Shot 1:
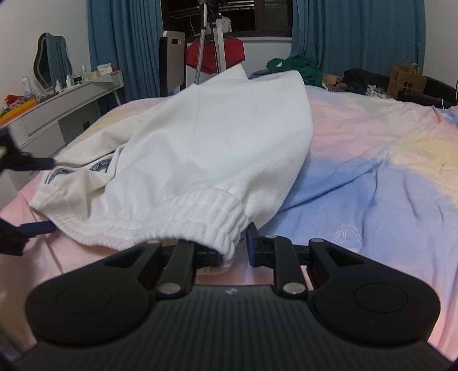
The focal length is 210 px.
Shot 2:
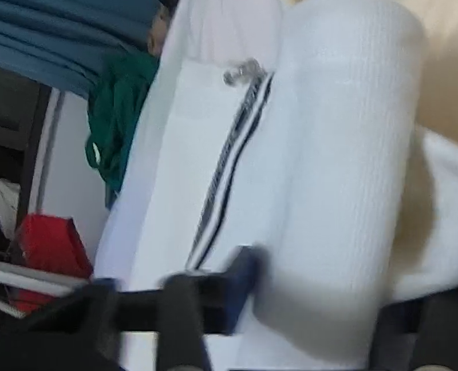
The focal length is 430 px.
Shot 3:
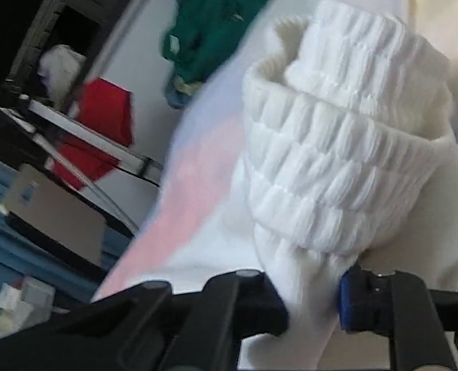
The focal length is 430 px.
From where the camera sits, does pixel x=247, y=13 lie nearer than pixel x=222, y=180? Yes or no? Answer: no
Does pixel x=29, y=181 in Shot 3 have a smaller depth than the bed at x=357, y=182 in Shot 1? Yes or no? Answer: no
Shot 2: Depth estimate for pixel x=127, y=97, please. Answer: approximately 50.7 inches
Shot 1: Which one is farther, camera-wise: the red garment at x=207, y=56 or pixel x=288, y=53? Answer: pixel x=288, y=53
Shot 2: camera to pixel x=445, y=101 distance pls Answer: approximately 4.8 inches
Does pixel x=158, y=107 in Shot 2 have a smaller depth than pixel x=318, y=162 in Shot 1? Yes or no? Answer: no
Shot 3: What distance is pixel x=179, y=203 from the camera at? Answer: approximately 24.8 inches
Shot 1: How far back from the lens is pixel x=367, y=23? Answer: approximately 46.0 inches
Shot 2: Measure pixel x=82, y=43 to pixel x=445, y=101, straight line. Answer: approximately 63.4 inches
